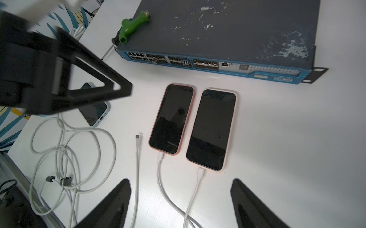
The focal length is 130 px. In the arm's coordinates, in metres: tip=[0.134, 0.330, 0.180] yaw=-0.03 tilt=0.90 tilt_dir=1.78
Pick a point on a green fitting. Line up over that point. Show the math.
Green fitting: pixel (134, 25)
Spot straight below the gripper: (205, 176)
Offset right in the picture ≈ -0.159 m
Offset up in the picture ≈ 0.347 m
Picture right, in the arm's axes = (cos(yaw), sin(yaw)) = (cos(-0.03), sin(-0.03)) = (1.000, -0.030)
Picture up, in the arm's axes = (-sin(yaw), cos(yaw)) = (0.030, 1.000)
Move = offset right * picture right + offset up * picture up = -0.159 * (1.000, -0.030) + 0.347 * (0.030, 1.000) = (-0.149, 0.352) m
Goal = tip + move = (0.134, 0.330) + (-0.149, 0.352) = (-0.015, 0.682) m
Distance to move = sqrt((-0.149)^2 + 0.352^2) = 0.382 m
Already lined up (within 0.02 m)? 0.382 >= 0.02, so no
